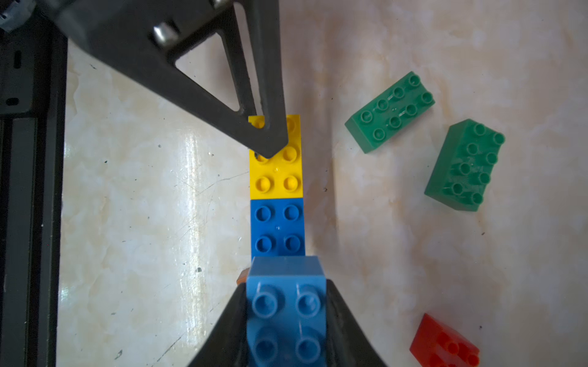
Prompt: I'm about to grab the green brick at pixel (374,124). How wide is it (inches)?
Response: 1.2 in

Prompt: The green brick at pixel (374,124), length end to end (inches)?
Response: 2.7 in

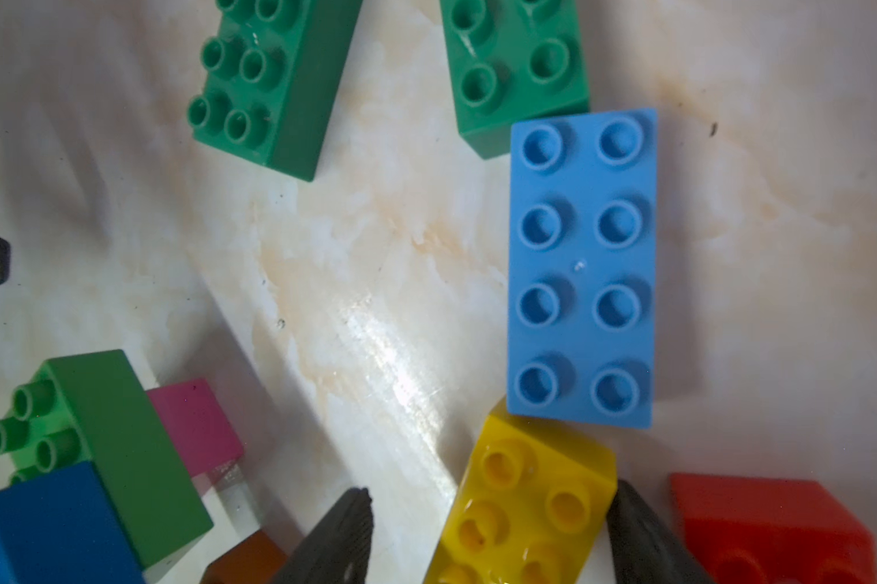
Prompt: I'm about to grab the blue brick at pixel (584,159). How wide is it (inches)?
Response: 1.3 in

